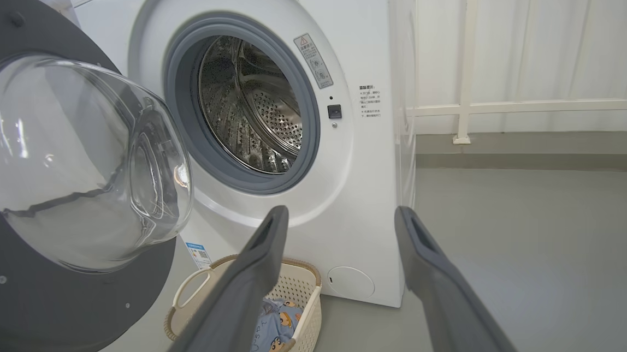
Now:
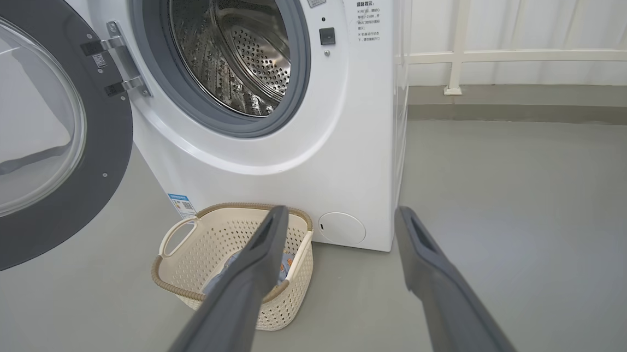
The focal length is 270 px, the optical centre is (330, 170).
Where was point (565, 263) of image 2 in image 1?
[582, 324]
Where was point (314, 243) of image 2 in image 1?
[323, 296]
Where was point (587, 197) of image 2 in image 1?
[604, 251]
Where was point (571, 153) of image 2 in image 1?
[585, 203]
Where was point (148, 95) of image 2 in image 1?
[176, 155]
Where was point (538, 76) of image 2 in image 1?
[547, 124]
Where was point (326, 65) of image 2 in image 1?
[334, 135]
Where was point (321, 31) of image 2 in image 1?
[329, 107]
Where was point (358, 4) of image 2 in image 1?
[360, 87]
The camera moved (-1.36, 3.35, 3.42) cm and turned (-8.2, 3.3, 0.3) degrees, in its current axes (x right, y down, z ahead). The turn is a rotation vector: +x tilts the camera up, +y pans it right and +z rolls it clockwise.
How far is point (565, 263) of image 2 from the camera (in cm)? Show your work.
In image 1: (582, 324)
Lens distortion: too large to triangulate
Estimated depth ~ 52.3 cm
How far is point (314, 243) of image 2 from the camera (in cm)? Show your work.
In image 1: (323, 296)
Lens distortion: small
With the camera's turn undone = (323, 296) rotated by (8.2, -3.3, -0.3) degrees = (309, 252)
Shift in y = 252 - 243 = 9 px, too small to triangulate
Estimated depth ~ 64.9 cm
